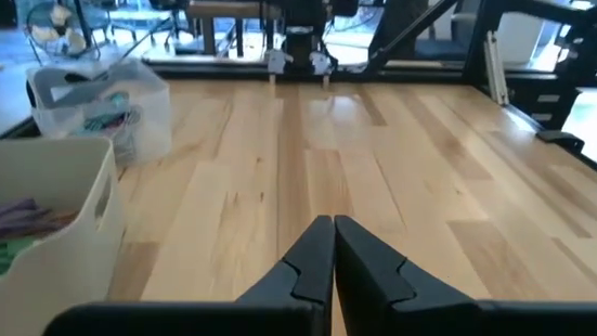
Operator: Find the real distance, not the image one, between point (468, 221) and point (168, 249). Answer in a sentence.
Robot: The distance is about 0.285 m.
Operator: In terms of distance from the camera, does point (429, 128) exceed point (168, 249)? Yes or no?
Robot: Yes.
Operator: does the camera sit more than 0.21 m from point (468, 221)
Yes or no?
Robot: Yes.
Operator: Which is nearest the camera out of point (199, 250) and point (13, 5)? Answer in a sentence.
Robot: Point (199, 250) is nearer.
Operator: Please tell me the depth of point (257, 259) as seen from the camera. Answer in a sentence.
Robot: It's about 0.294 m away.
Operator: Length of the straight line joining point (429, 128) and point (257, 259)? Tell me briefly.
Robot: Roughly 0.366 m.
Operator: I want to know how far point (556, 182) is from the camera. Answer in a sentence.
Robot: It's roughly 0.411 m from the lens.
